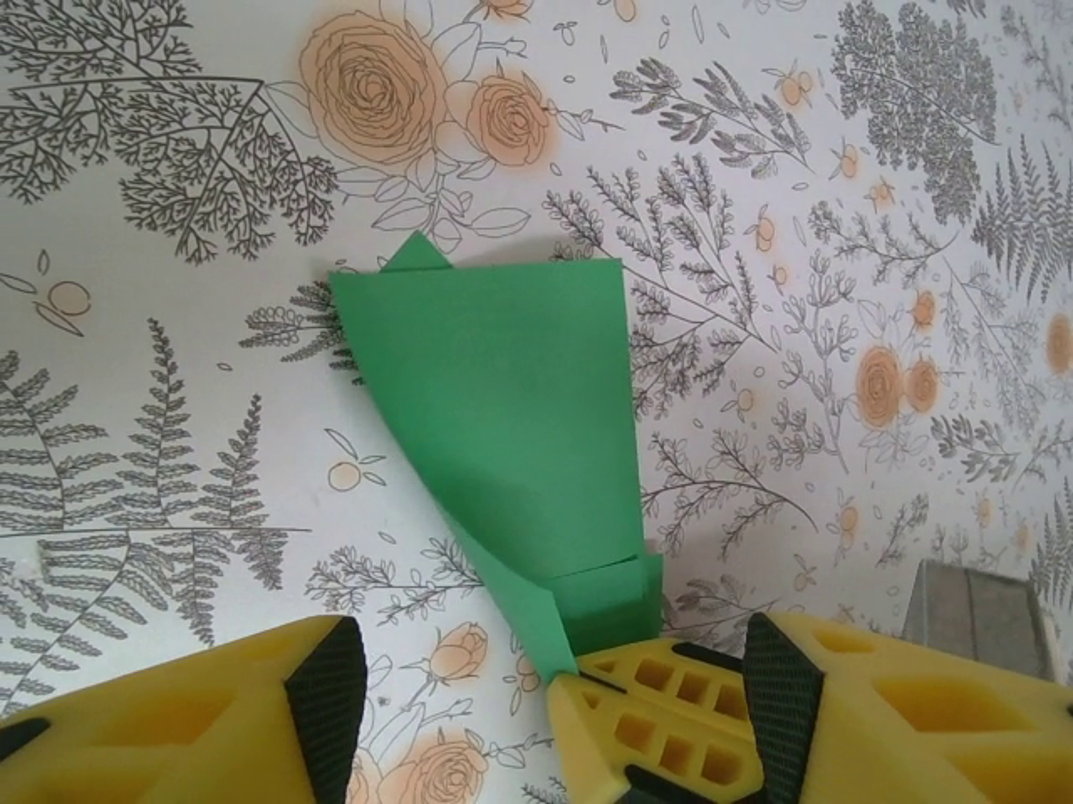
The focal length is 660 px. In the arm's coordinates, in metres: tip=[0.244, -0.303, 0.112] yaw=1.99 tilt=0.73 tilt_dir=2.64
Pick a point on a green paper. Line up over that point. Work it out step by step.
Green paper: pixel (503, 402)
Spot straight below the gripper: (340, 524)
Error right in the image: about 0.046 m
Error up in the image: about 0.031 m
Image right, in the arm's axes = (cos(yaw), sin(yaw)) = (cos(1.99), sin(1.99)) = (-0.407, 0.913)
Image up, in the arm's axes = (-sin(yaw), cos(yaw)) = (-0.913, -0.407)
Move = error right * image right + error up * image up = 0.046 * (-0.407, 0.913) + 0.031 * (-0.913, -0.407) = (-0.047, 0.029) m
Goal = tip + move = (0.244, -0.303) + (-0.047, 0.029) = (0.197, -0.274) m
Length of the move = sqrt((-0.047)^2 + 0.029^2) = 0.055 m
Lined up already (within 0.02 m)? 0.055 >= 0.02, so no
